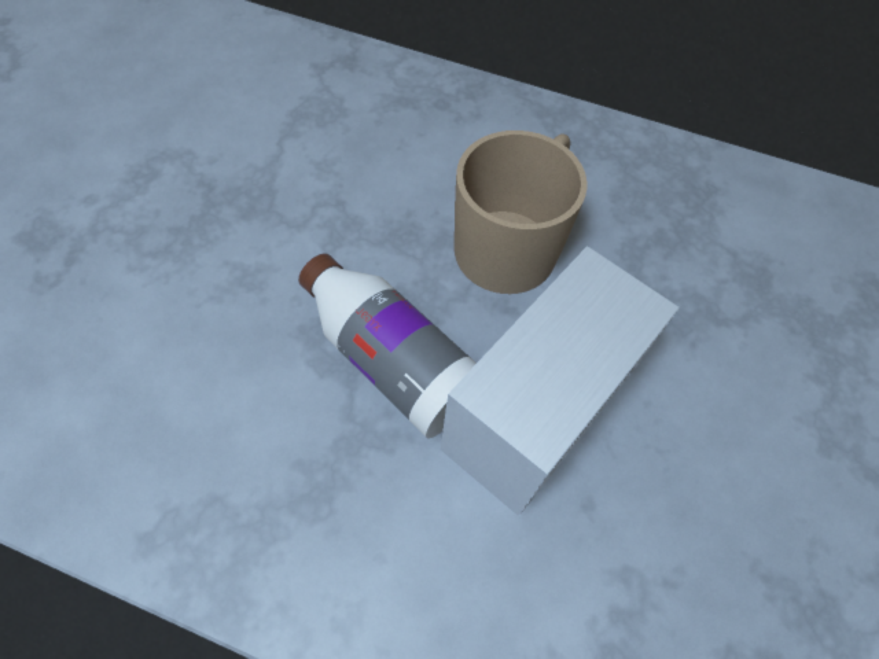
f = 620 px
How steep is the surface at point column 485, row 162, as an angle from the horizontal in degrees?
88 degrees.
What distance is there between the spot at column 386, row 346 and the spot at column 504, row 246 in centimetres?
10.6cm.
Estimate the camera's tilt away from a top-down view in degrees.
29 degrees.
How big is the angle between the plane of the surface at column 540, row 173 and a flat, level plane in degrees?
88 degrees.
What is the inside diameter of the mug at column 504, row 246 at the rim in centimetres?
8.0cm.
